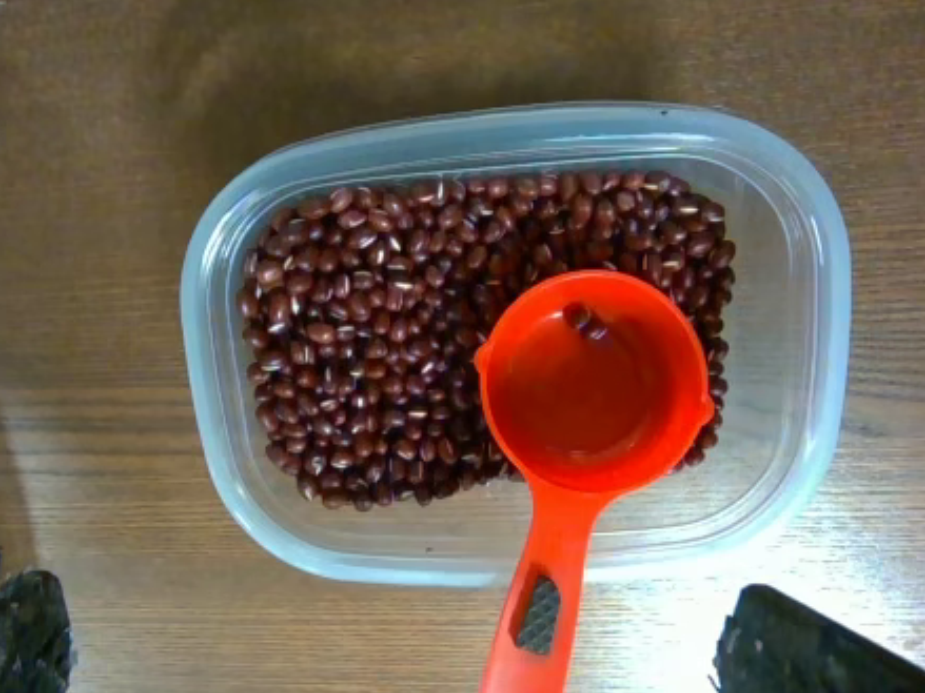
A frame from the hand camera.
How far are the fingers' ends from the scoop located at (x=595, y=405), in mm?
115 millimetres in a straight line.

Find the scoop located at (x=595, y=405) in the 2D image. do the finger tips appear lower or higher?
In the 2D image, the finger tips appear lower than the scoop located at (x=595, y=405).

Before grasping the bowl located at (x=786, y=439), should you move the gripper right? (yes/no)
Yes.

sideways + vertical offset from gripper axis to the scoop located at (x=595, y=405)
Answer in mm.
It's 53 millimetres right and 20 millimetres down in the gripper's frame.

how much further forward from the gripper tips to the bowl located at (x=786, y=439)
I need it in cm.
Looks like 7.8 centimetres.

